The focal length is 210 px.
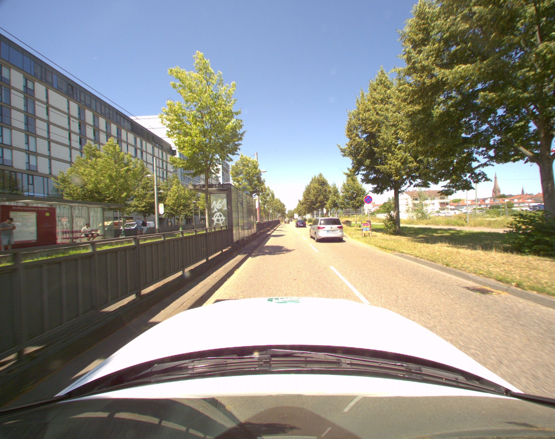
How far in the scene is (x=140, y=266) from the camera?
3293 millimetres

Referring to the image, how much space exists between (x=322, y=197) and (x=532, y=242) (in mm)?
39632

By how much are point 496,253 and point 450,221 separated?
755 inches

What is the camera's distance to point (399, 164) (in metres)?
14.0

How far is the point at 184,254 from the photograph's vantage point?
4805 mm

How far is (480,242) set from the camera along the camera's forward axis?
10890 millimetres

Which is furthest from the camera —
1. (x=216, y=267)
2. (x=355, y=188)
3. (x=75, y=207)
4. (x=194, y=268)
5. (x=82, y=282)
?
(x=355, y=188)

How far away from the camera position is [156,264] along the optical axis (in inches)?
148

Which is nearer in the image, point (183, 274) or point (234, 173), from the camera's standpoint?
point (183, 274)

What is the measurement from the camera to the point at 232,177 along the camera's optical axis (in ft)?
58.2

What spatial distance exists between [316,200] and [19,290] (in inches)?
1887

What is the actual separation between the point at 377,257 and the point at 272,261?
4069 mm

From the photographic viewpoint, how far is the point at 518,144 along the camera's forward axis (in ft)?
26.9

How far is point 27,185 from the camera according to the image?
105 ft

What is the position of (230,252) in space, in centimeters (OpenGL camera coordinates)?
(-196, -129, -797)

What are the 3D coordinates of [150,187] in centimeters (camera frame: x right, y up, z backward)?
(-2363, 550, -3749)

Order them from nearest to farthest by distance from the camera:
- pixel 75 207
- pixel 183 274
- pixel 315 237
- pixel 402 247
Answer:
1. pixel 183 274
2. pixel 402 247
3. pixel 315 237
4. pixel 75 207

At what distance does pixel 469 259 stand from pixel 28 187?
2050 inches

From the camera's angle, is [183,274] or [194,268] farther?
[194,268]

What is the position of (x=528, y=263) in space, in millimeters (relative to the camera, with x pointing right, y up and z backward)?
(6914, -1252, -5804)

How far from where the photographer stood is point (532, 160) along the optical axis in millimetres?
7856

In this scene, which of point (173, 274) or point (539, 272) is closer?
point (173, 274)

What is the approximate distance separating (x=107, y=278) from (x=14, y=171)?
46.2 meters
